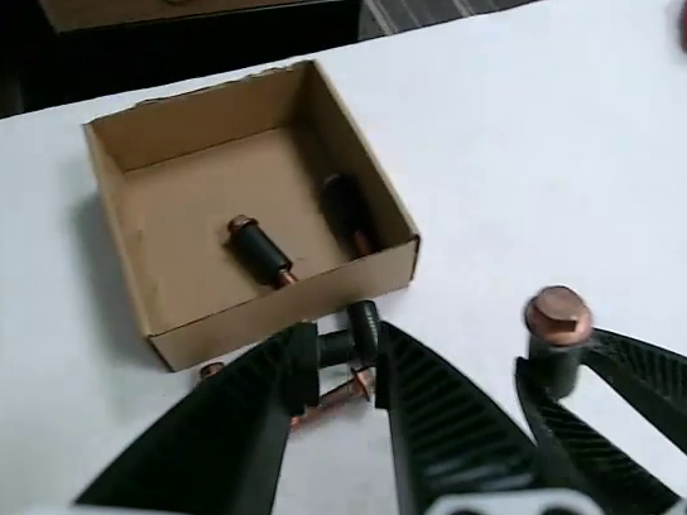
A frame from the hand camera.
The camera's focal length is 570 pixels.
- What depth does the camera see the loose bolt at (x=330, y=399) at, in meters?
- About 0.294 meters.
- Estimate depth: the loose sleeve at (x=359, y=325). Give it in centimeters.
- It's 31.3 centimeters away.
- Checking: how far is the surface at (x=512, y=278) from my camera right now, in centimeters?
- Its depth is about 34.4 centimeters.
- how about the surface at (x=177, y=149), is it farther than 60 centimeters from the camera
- No
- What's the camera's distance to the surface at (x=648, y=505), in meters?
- 0.155 meters or so.
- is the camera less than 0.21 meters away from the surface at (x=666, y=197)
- No
